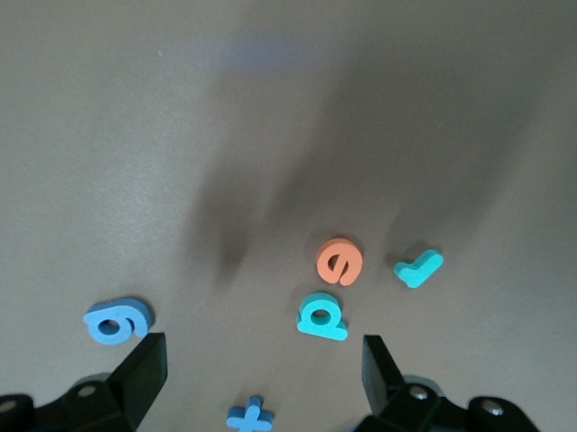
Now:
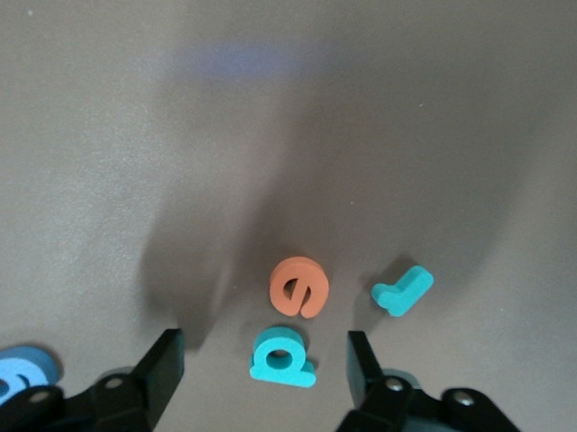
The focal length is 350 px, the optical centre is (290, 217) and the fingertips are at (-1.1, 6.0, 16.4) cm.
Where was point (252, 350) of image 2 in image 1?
[300, 309]
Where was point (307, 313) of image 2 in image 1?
[345, 282]
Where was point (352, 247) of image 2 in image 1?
[381, 232]
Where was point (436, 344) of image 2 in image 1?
[443, 312]
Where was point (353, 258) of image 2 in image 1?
[382, 241]
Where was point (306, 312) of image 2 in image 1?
[343, 281]
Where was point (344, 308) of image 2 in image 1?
[373, 279]
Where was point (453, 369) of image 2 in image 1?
[455, 334]
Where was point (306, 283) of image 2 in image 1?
[345, 258]
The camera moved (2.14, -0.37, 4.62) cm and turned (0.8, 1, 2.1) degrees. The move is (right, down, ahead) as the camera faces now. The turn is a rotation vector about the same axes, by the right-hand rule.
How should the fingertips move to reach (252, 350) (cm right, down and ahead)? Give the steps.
Match in image 1: (300, 309)
Lens distortion: small
Corrected for the turn = (300, 309) rotated by (-0.8, -1, -2.1) degrees = (297, 314)
Parallax in x = 297 - 252 = 45 px
Pixels from centre = 297 - 290 = 7 px
Depth = (focal length * move right - pixels from centre * move ahead) / parallax = (350 * 2.14 - 7 * 4.62) / 45 = (749 - 32.34) / 45 = 716.66 / 45 = 15.9 cm
Right of the camera = (x - centre x) * depth / focal length = (252 - 290) * 15.9 / 350 = -1.7 cm
Down from the camera = (y - centre y) * depth / focal length = (350 - 217) * 15.9 / 350 = 6.0 cm
From the fingertips = (right, down, depth) - fingertips = (-1.7, 6.0, 15.9) - (-1.1, 6.0, 16.4) = (-0.6, 0.0, -0.5) cm
Would the fingertips close on that exact spot? yes
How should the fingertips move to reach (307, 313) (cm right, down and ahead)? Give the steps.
Match in image 1: (345, 282)
Lens distortion: small
Corrected for the turn = (345, 282) rotated by (-0.8, -1, -2.1) degrees = (341, 285)
Parallax in x = 341 - 307 = 34 px
Pixels from centre = 341 - 290 = 51 px
Depth = (focal length * move right - pixels from centre * move ahead) / parallax = (350 * 2.14 - 51 * 4.62) / 34 = (749 - 235.62) / 34 = 513.38 / 34 = 15.1 cm
Right of the camera = (x - centre x) * depth / focal length = (307 - 290) * 15.1 / 350 = 0.7 cm
Down from the camera = (y - centre y) * depth / focal length = (313 - 217) * 15.1 / 350 = 4.1 cm
From the fingertips = (right, down, depth) - fingertips = (0.7, 4.1, 15.1) - (-1.1, 6.0, 16.4) = (1.8, -1.9, -1.3) cm
Would the fingertips close on that exact spot? no
